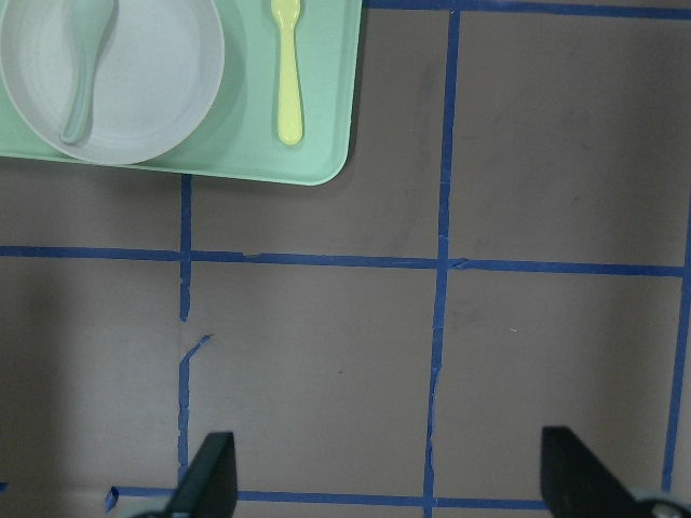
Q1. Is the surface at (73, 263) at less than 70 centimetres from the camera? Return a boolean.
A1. true

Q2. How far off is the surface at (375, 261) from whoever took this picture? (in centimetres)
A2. The surface at (375, 261) sits about 47.4 centimetres away.

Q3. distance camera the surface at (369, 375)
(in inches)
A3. About 19.0 inches from the camera.

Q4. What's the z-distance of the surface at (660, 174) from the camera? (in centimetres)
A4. Roughly 46.7 centimetres.

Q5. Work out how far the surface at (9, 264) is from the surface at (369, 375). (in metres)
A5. About 0.360 metres.

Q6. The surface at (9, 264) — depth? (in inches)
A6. Depth: 18.7 inches.

